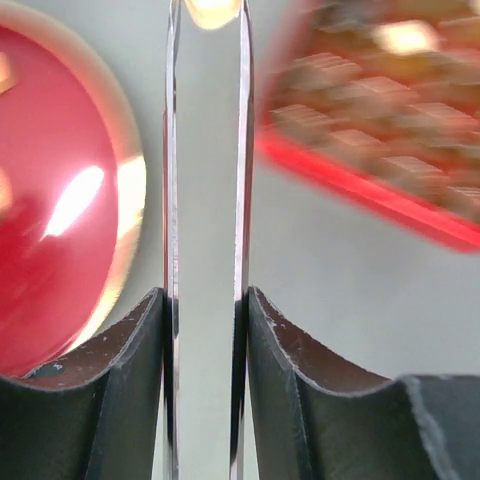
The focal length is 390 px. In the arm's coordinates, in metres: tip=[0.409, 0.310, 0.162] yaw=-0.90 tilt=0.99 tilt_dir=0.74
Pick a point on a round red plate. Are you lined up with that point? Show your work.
Round red plate: at (6, 305)
Where the gripper would land if lowered straight down: (228, 291)
Error right in the image ≈ -0.173 m
Error up in the image ≈ -0.012 m
Image right, in the arm's axes = (cos(yaw), sin(yaw)) = (cos(-0.90), sin(-0.90)) = (0.622, -0.783)
Image up, in the arm's axes = (-sin(yaw), cos(yaw)) = (0.783, 0.622)
Move = error right * image right + error up * image up = -0.173 * (0.622, -0.783) + (-0.012) * (0.783, 0.622) = (-0.117, 0.128) m
New position = tip + move = (0.409, 0.310) + (-0.117, 0.128) = (0.292, 0.438) m
Distance to move = sqrt((-0.117)^2 + 0.128^2) = 0.173 m
Lined up (within 0.02 m)? 0.173 >= 0.02, so no
